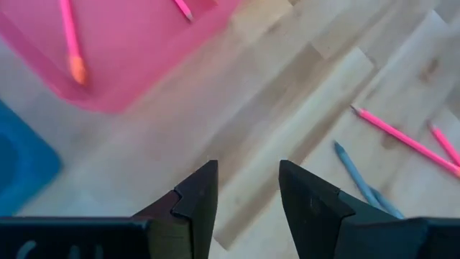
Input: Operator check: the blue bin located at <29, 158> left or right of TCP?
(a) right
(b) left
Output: (b)
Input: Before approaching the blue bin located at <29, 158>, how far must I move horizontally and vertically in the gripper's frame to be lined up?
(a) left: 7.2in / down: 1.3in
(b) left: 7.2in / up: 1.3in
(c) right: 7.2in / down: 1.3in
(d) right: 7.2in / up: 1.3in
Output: (a)
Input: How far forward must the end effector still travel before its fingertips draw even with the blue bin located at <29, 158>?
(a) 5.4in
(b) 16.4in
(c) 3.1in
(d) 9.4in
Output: (c)
